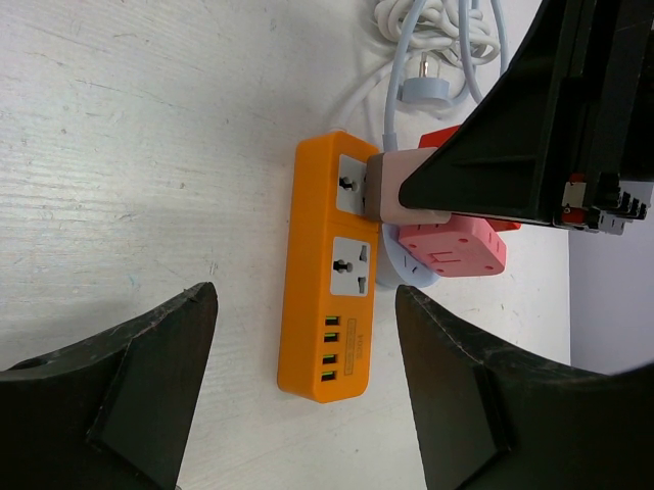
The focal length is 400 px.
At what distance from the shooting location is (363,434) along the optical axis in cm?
29.3

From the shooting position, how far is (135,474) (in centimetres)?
8.7

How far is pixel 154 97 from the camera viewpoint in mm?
192

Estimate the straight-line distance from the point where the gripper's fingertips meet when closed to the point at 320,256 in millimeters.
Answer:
79

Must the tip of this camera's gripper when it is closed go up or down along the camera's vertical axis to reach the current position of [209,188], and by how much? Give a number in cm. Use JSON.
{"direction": "up", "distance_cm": 4.9}

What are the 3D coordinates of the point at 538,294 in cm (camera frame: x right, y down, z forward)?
(30.2, 6.3, 55.0)

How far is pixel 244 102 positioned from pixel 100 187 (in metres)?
0.094

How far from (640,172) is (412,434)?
26.7cm

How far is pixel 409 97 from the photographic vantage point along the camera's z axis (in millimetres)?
318

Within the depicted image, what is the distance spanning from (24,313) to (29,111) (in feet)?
0.263

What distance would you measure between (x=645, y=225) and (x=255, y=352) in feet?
2.253

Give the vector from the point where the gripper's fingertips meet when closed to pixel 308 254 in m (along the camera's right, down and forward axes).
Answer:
(-0.001, -0.013, 0.084)

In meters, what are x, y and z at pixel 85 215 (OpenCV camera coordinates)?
(-0.101, -0.014, 0.171)

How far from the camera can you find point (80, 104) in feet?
0.559

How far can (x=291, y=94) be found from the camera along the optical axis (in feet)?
0.827

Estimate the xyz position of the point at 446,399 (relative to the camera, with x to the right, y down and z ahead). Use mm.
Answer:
(29, 34, 90)

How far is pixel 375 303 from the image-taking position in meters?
0.306

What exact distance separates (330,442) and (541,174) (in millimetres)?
213

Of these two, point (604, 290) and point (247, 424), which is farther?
point (604, 290)

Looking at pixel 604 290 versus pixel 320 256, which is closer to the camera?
pixel 320 256

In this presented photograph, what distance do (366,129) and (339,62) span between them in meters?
0.050

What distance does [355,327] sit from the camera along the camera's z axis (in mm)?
243

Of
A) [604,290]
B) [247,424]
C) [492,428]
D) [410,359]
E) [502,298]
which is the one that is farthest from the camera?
[604,290]

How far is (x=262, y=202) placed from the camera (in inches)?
9.25

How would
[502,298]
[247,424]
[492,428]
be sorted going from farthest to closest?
[502,298]
[247,424]
[492,428]

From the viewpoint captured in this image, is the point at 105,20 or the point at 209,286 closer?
the point at 209,286

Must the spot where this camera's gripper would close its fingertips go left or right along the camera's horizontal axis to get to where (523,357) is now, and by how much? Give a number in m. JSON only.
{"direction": "right", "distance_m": 0.046}
